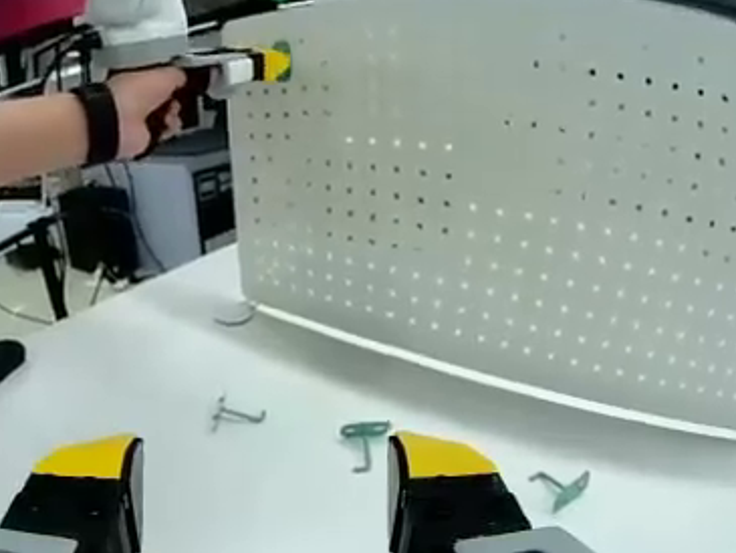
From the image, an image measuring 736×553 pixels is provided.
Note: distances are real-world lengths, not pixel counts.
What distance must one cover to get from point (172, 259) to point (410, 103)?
2.323 metres

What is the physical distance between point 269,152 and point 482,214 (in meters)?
0.248

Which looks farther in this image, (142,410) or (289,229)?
(289,229)

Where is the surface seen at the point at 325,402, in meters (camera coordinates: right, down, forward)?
(-0.037, 0.123, 0.403)

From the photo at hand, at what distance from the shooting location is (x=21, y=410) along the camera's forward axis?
0.316 metres

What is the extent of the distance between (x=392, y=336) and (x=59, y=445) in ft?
1.189

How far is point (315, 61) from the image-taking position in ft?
1.290

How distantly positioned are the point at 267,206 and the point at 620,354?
424 millimetres

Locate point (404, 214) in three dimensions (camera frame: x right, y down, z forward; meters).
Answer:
(0.037, -0.059, 0.417)

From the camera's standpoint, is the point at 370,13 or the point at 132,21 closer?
the point at 132,21

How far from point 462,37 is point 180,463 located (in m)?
0.435

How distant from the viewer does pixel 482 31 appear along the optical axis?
314 millimetres

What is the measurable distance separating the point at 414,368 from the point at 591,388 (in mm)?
197

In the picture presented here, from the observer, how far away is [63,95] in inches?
8.40

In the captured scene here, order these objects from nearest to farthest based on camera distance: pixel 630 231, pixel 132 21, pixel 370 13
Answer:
1. pixel 132 21
2. pixel 630 231
3. pixel 370 13

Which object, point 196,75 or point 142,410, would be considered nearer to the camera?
point 196,75

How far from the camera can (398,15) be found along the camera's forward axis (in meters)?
0.339

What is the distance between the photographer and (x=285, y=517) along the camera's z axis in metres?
0.276

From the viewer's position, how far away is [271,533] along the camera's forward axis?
10.31 inches

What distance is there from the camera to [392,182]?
41.0 cm

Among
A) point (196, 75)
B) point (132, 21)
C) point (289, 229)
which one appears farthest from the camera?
point (289, 229)

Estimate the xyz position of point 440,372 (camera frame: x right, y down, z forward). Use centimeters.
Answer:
(8.2, 10.4, 45.5)

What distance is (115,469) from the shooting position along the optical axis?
0.252 ft
